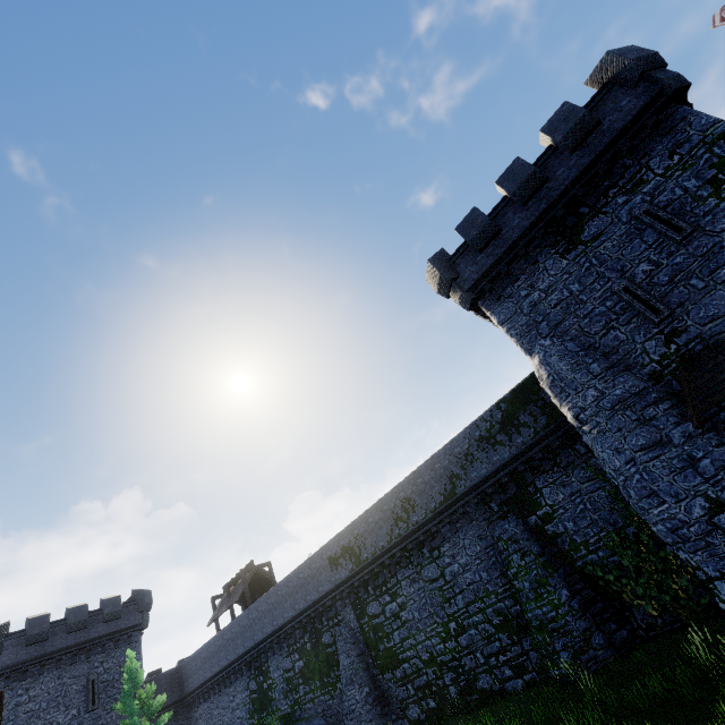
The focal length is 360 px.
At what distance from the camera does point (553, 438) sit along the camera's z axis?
16.4m

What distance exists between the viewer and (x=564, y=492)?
16.2m

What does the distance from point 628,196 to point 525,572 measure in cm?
1567

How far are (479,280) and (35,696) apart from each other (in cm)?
4279

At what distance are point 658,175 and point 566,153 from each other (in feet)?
11.4

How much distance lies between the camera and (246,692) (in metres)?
28.5

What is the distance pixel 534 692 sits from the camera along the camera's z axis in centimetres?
1431

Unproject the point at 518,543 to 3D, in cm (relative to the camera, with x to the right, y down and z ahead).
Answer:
(699, 811, 1627)

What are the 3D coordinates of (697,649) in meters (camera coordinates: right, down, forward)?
(9.93, 8.52, 10.75)

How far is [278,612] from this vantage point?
2681cm

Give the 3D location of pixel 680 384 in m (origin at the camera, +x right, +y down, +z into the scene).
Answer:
(10.33, 0.72, 11.79)

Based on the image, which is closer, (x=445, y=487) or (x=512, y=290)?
(x=512, y=290)

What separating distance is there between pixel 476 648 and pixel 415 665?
13.5 feet

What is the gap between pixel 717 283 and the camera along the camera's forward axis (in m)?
11.6

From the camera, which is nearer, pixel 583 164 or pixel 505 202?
pixel 583 164

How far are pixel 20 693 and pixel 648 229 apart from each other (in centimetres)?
4810

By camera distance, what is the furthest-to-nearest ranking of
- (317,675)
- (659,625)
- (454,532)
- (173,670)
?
(173,670) → (317,675) → (454,532) → (659,625)

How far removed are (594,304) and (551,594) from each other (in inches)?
460

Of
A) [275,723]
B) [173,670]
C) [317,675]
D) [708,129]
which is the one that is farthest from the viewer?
[173,670]

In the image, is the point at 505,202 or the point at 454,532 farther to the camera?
the point at 454,532

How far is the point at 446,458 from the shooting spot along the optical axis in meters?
19.7

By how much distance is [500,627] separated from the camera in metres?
17.0

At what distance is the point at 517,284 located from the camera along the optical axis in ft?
52.5
